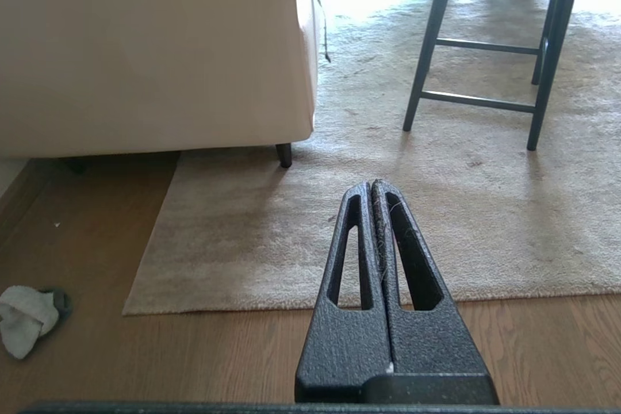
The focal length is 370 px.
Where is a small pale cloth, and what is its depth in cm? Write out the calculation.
Position in the image: (25, 305)
Endpoints: (1, 294), (43, 334)
Span in pixels = √((43 - 1)² + (334 - 294)²) = 58 px
Actual span ≈ 11.6 cm
Depth = focal length × actual span / span in pixels = 370 × 11.6 / 58 = 74.0 cm
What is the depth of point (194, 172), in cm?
109.8
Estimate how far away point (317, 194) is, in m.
1.016
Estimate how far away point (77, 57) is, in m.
0.757
